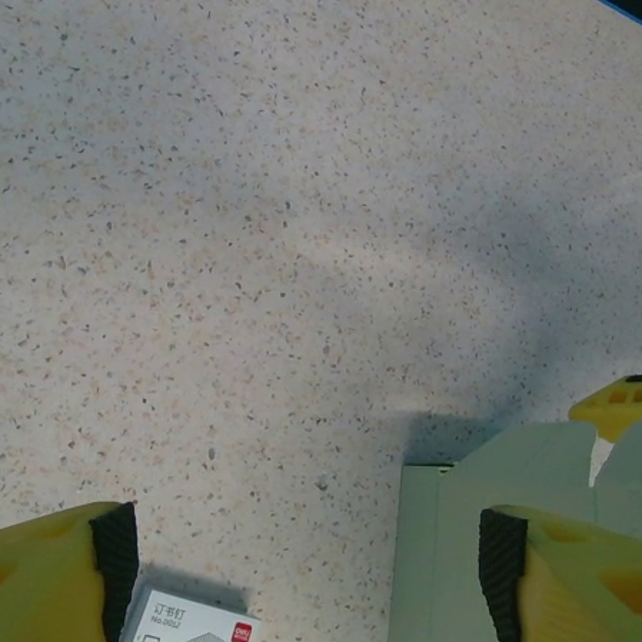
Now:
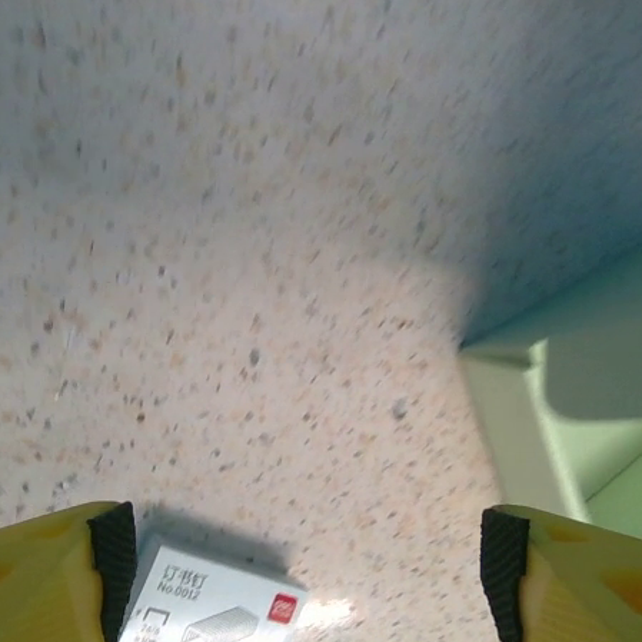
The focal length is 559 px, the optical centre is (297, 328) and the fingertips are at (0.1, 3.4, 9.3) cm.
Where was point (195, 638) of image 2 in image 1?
out of view
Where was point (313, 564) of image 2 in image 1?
[266, 604]
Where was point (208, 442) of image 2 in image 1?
[182, 516]
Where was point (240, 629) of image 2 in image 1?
out of view
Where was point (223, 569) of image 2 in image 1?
[197, 605]
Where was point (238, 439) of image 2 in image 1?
[203, 513]
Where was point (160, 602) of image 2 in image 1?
[153, 630]
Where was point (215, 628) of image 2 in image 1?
out of view
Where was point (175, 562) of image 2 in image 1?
[162, 601]
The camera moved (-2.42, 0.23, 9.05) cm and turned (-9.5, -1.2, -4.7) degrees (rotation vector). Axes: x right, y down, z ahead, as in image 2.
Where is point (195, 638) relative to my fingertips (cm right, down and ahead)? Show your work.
Match in image 1: out of view, so can't triangulate
Depth ≈ 16.5 cm
Right of the camera ≈ -3.1 cm
Down from the camera ≈ 9.3 cm
Offset = (right, down, depth) - fingertips = (-3.1, 9.3, 16.5) - (0.1, 3.4, 9.3) = (-3.2, 5.9, 7.2) cm
Between the fingers? no
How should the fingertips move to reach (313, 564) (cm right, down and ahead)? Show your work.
Match in image 1: (266, 604)
Lens distortion: small
With the camera's turn undone = (266, 604) rotated by (9.5, 1.2, 4.7) degrees = (262, 494)
Parallax in y = 494 - 564 = -70 px
Pixels from centre = 494 - 328 = 166 px
Depth = (focal length * move down - pixels from centre * move ahead) / parallax = (559 * 0.23 - 166 * 9.05) / (-70) = (128.57 - 1502.3) / (-70) = -1373.73 / (-70) = 19.6 cm
Right of the camera = (x - centre x) * depth / focal length = (313 - 297) * 19.6 / 559 = 0.6 cm
Down from the camera = (y - centre y) * depth / focal length = (564 - 328) * 19.6 / 559 = 8.3 cm
Offset = (right, down, depth) - fingertips = (0.6, 8.3, 19.6) - (0.1, 3.4, 9.3) = (0.5, 4.9, 10.3) cm
Between the fingers? no
